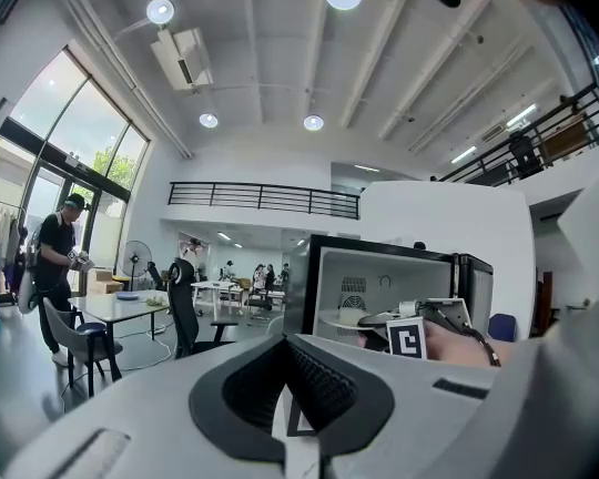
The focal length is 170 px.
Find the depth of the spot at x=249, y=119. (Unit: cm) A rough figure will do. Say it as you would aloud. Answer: Four hundred fifty-one centimetres
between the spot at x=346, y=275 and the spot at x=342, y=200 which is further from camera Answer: The spot at x=342, y=200
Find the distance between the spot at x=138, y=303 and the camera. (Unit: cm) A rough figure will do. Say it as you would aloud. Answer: Ninety-seven centimetres
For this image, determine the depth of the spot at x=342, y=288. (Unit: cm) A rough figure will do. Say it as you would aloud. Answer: Fifty-two centimetres
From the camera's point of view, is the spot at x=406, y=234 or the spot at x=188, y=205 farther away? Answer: The spot at x=188, y=205
